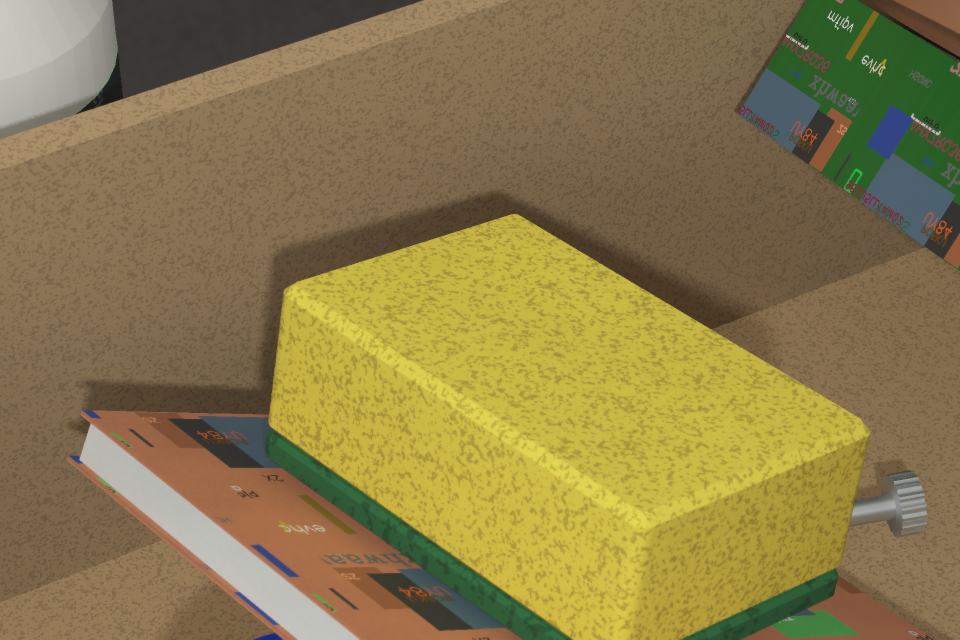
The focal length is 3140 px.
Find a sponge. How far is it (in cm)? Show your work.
Pixel: (562, 441)
Edge pixels: (287, 287), (817, 603)
Size in the image = √((817 - 287)² + (603 - 287)²) = 617 px
True size ≈ 11.7 cm
Depth = focal length · true size / size in the image = 3140 · 11.7 / 617 = 59.5 cm
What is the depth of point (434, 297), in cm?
60.2
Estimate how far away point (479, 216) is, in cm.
69.3
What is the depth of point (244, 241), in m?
0.663
